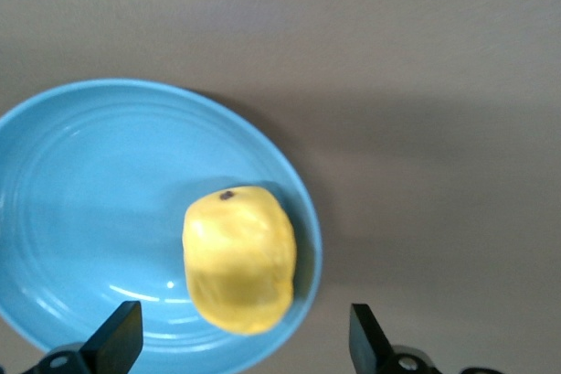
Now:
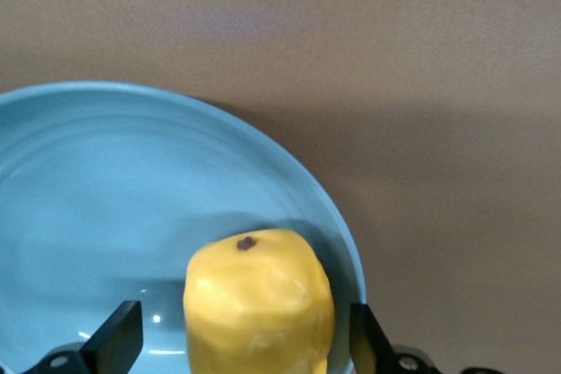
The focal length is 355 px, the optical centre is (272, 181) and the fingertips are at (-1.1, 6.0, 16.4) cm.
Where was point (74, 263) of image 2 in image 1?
[100, 221]
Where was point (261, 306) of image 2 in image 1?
[236, 238]
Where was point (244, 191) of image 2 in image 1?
[229, 160]
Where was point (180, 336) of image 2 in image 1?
[185, 281]
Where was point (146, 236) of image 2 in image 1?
[155, 196]
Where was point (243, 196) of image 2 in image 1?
[228, 163]
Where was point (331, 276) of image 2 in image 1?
[294, 224]
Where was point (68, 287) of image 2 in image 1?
[97, 241]
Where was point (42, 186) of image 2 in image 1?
[73, 161]
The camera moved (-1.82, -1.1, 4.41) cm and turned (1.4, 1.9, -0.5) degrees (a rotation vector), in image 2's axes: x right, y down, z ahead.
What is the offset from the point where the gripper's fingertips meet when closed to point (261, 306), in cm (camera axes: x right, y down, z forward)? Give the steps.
In image 1: (236, 238)
Lens distortion: small
Corrected for the turn = (236, 238) rotated by (-1.4, -1.9, 0.5) degrees = (223, 247)
Disparity in y = 247 − 306 = -59 px
Pixels from centre = 247 − 181 = 66 px
Depth = (focal length × move down − pixels from centre × move ahead) / disparity = (355 × (-1.1) − 66 × 4.41) / (-59) = (-390.5 − 291.06) / (-59) = -681.56 / (-59) = 11.6 cm
Right of the camera = (x − centre x) × depth / focal length = (261 − 272) × 11.6 / 355 = -0.4 cm
Down from the camera = (y − centre y) × depth / focal length = (306 − 181) × 11.6 / 355 = 4.1 cm
From the fingertips = (right, down, depth) − fingertips = (-0.4, 4.1, 11.6) − (-1.1, 6.0, 16.4) = (0.7, -1.9, -4.8) cm
Between the fingers? no
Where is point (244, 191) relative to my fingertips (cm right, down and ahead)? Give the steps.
In image 1: (229, 160)
Lens distortion: small
Corrected for the turn = (229, 160) rotated by (-1.4, -1.9, 0.5) degrees = (217, 168)
Disparity in x = 217 − 244 = -27 px
Pixels from centre = 217 − 272 = -55 px
Depth = (focal length × move right − pixels from centre × move ahead) / disparity = (355 × (-1.82) − (-55) × 4.41) / (-27) = (-646.1 − (-242.55)) / (-27) = -403.55 / (-27) = 14.9 cm
Right of the camera = (x − centre x) × depth / focal length = (244 − 272) × 14.9 / 355 = -1.2 cm
Down from the camera = (y − centre y) × depth / focal length = (191 − 181) × 14.9 / 355 = 0.4 cm
From the fingertips = (right, down, depth) − fingertips = (-1.2, 0.4, 14.9) − (-1.1, 6.0, 16.4) = (-0.1, -5.6, -1.5) cm
Between the fingers? no
